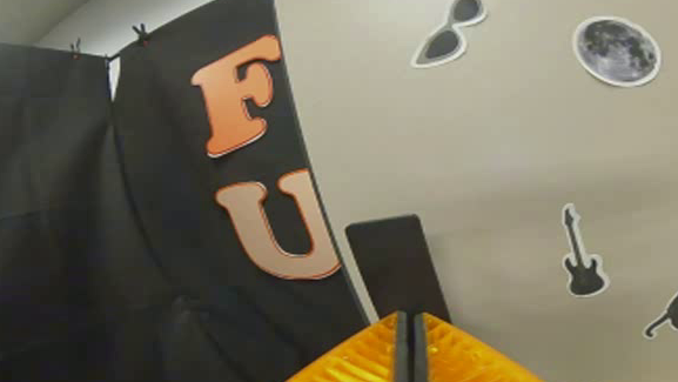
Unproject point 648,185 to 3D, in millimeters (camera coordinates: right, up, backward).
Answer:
(161, 1, -148)

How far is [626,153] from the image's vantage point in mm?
150

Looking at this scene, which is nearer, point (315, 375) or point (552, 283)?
point (315, 375)

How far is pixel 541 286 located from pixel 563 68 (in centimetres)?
13.1

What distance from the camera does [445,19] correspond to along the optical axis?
6.94 inches

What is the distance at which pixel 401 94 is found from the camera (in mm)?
182

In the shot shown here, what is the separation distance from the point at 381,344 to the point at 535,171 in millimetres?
118

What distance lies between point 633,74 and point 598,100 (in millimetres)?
32

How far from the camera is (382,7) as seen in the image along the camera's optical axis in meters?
0.186

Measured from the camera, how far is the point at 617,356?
0.156 metres

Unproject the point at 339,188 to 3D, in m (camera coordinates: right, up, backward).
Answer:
(0.000, 0.001, -0.186)

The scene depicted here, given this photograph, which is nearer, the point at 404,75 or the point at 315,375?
the point at 315,375

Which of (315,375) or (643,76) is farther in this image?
(643,76)

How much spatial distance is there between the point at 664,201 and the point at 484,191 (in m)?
0.107

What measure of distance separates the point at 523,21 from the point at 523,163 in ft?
0.294

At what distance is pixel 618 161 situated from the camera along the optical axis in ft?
0.499

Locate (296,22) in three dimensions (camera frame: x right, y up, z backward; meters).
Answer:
(-0.028, 0.108, -0.195)

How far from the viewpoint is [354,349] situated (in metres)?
0.115

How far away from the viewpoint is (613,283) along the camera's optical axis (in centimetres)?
15.6

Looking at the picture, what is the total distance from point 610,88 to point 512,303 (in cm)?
14.1

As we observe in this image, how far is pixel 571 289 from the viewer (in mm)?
162
